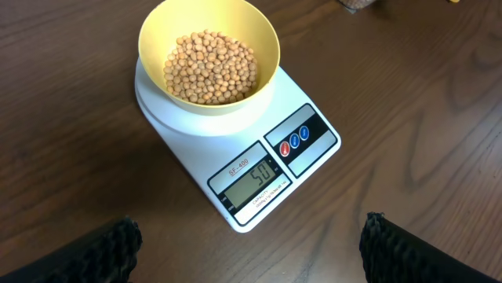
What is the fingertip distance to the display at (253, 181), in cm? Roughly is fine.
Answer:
Close to 16 centimeters.
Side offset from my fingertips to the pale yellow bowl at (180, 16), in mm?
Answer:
69 millimeters left or so.
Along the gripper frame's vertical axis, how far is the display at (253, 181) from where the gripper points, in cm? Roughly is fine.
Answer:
Shift 7 centimeters down.
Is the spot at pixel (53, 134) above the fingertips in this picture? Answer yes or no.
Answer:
Yes.
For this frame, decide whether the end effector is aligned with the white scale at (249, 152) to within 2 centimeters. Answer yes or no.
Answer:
No
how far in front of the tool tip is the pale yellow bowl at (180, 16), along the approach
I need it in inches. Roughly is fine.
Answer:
Looks like 8 inches.
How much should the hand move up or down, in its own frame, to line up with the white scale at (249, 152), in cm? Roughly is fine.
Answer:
Shift 5 centimeters down.
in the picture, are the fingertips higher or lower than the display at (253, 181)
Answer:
In the picture, the fingertips appear lower than the display at (253, 181).
